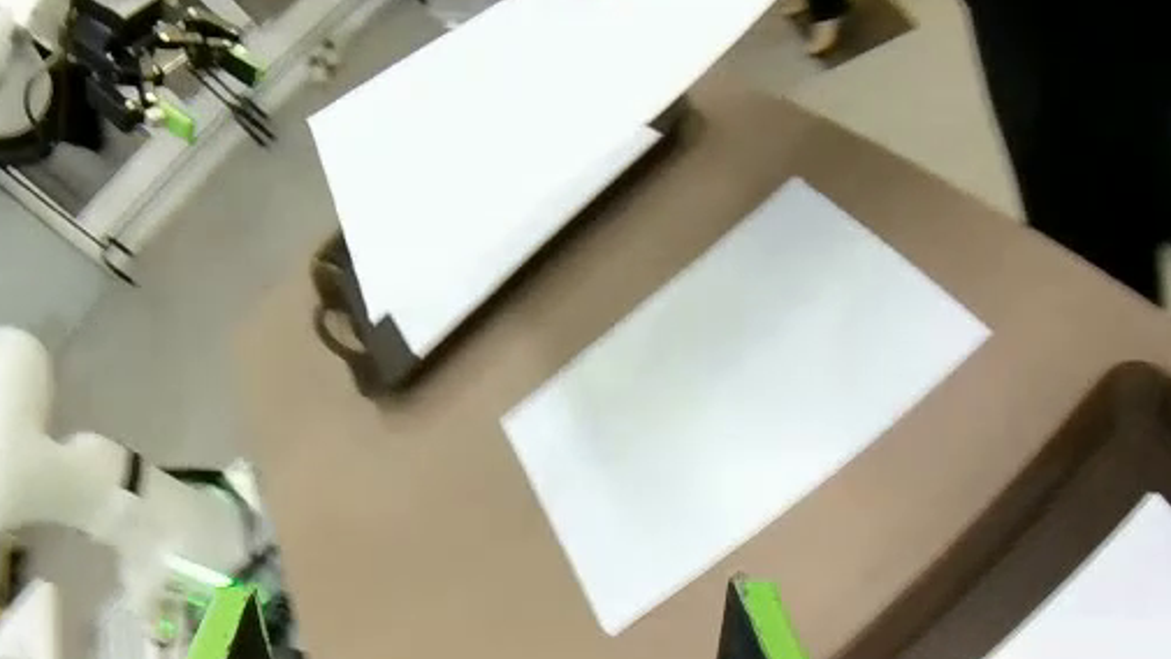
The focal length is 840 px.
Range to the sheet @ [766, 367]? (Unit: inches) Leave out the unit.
20.8
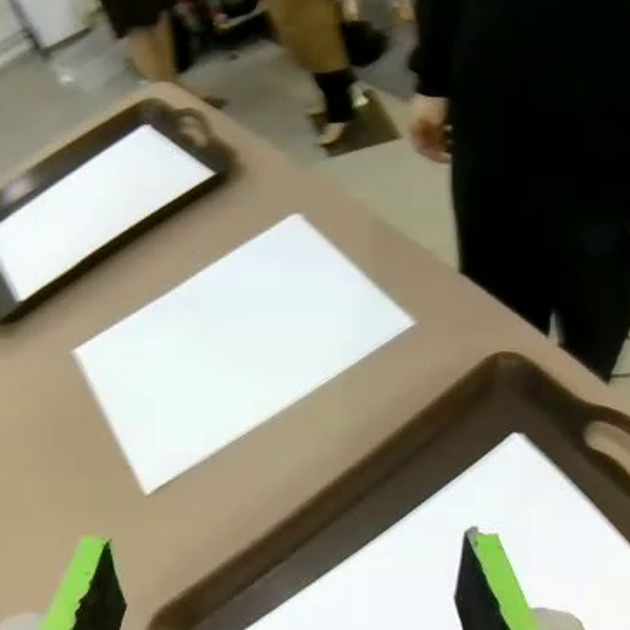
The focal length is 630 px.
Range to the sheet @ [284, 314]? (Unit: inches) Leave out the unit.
24.7
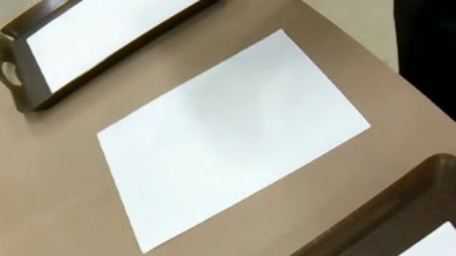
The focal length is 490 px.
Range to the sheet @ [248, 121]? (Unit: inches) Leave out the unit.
23.2
